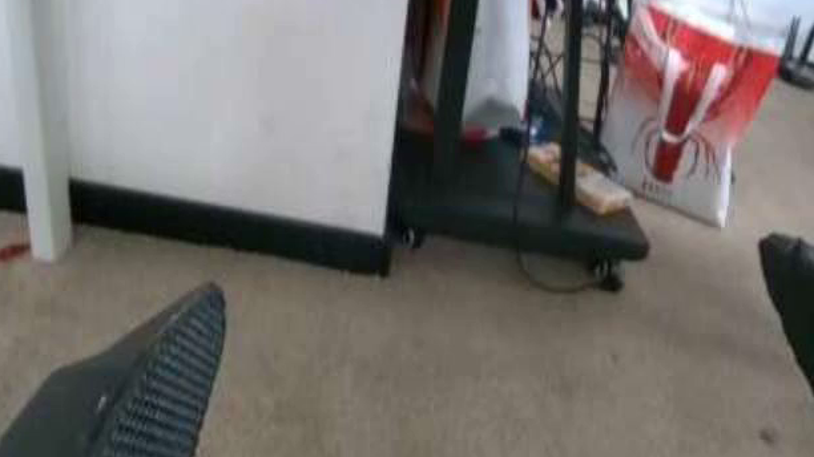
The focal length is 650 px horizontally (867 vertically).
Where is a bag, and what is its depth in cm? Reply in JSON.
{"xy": [693, 81], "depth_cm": 125.2}
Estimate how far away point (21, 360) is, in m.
0.678
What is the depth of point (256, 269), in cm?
88.2
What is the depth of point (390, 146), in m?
0.874
